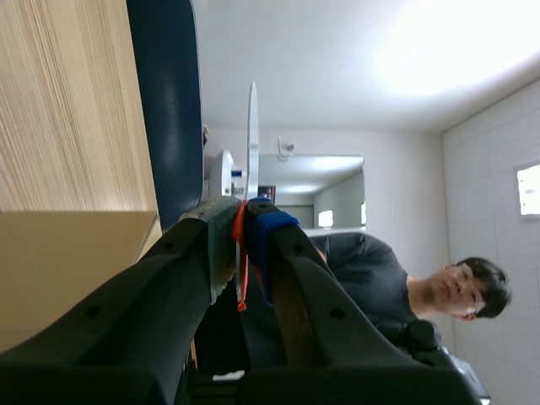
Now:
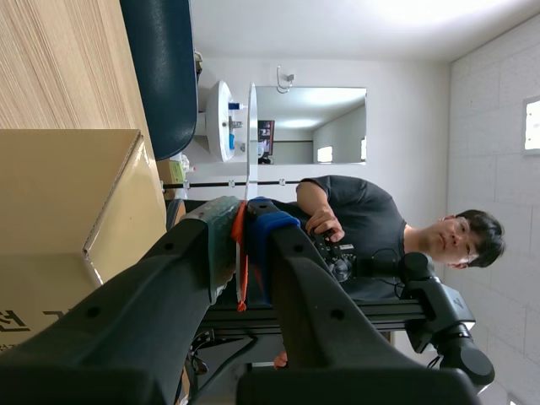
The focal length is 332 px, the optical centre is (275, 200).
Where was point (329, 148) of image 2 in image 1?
[329, 213]
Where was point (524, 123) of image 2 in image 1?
[517, 189]
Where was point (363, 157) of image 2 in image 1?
[363, 221]
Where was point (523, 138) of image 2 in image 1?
[518, 204]
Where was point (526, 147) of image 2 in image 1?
[522, 212]
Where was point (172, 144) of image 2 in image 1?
[178, 213]
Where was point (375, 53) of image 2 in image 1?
[369, 125]
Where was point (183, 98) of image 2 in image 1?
[190, 171]
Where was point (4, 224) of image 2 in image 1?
[34, 300]
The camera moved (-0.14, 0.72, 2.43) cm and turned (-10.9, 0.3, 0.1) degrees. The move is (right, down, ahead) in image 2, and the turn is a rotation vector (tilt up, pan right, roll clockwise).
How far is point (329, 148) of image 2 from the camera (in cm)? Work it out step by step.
Match in image 1: (329, 213)
Lens distortion: small
With the camera's turn undone = (329, 213) rotated by (10.9, -0.3, -0.1) degrees = (328, 149)
Parallax in x = 328 - 329 = -1 px, too small to triangulate
Estimated depth: about 296.7 cm
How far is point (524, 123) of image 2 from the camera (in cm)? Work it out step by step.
Match in image 1: (517, 189)
Lens distortion: small
With the camera's turn undone = (517, 189) rotated by (10.9, -0.3, -0.1) degrees = (520, 124)
Parallax in x = 520 - 524 = -4 px, too small to triangulate
Estimated depth: about 191.7 cm
